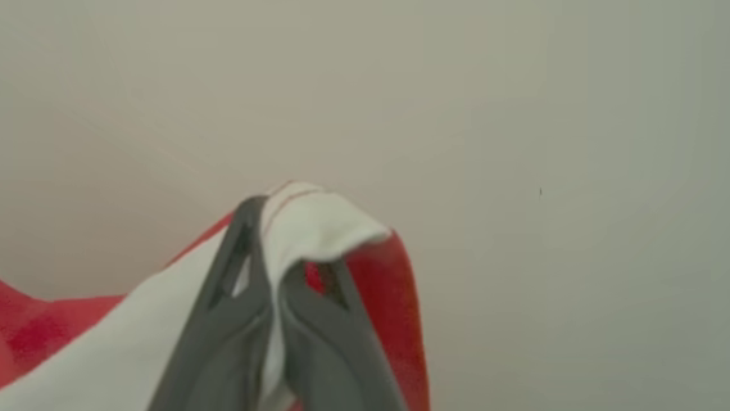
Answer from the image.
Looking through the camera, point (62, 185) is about 31.3 centimeters away.
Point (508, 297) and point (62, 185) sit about 22.6 centimeters from each other.
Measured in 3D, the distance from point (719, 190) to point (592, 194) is 4.2 centimeters.
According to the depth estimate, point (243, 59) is 26.5 centimeters from the camera.
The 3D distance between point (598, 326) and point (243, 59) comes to 18.4 centimeters.
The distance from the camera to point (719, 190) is 23.7 centimeters.
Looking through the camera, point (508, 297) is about 27.1 centimeters away.
